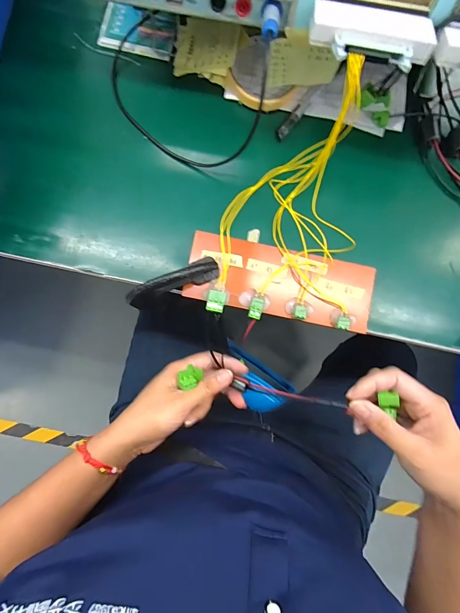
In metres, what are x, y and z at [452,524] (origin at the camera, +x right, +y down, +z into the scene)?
(0.202, 0.198, 0.284)

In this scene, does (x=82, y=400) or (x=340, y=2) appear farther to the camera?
(x=82, y=400)

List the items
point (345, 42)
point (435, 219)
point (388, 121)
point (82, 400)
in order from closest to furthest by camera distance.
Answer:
point (345, 42), point (388, 121), point (435, 219), point (82, 400)

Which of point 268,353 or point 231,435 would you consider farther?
point 268,353

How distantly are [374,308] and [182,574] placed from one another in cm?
46.4

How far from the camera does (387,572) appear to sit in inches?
19.97

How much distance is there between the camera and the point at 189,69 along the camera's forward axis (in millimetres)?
361

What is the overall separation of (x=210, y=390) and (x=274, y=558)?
15.5cm

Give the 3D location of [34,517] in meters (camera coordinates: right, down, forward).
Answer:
(-0.185, 0.200, 0.296)

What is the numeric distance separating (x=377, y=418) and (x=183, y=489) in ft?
0.603

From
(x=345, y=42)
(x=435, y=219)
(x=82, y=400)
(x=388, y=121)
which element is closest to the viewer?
(x=345, y=42)

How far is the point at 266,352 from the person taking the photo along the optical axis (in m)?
1.078

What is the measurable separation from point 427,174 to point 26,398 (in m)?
1.192

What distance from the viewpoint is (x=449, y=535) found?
11.28 inches

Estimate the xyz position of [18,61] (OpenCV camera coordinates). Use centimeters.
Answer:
(-23.9, -27.7, 35.4)

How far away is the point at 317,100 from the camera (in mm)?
365

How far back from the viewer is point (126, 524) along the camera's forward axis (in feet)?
0.714

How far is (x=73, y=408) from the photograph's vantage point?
3.379 ft

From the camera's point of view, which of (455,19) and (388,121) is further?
(388,121)

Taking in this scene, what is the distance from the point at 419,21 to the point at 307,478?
47.5 centimetres

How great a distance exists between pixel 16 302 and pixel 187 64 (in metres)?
0.958

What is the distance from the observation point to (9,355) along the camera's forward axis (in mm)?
1023

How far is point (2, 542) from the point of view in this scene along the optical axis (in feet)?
0.920
